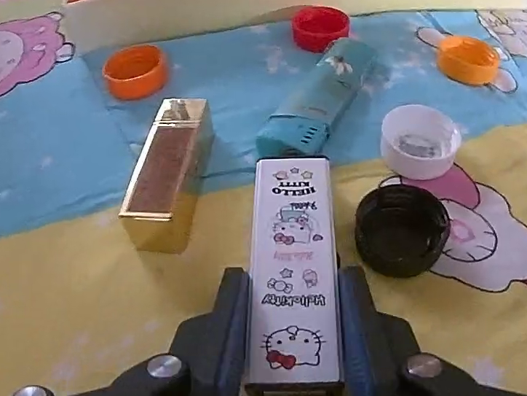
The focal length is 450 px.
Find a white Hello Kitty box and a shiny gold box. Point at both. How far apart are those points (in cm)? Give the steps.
White Hello Kitty box: pixel (293, 325), depth ~ 11.0 cm
Shiny gold box: pixel (156, 214), depth ~ 13.0 cm
Gap across the image ~ 4.9 cm
Depth gap = 13.0 - 11.0 = 2.0 cm
Total distance = sqrt(gap across the image**2 + depth gap**2) = sqrt(4.9**2 + 2.0**2) = 5.3 cm
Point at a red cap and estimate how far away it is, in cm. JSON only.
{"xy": [318, 25], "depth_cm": 22.9}
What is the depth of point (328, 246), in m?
0.13
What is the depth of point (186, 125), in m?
0.16
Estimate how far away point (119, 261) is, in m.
0.14
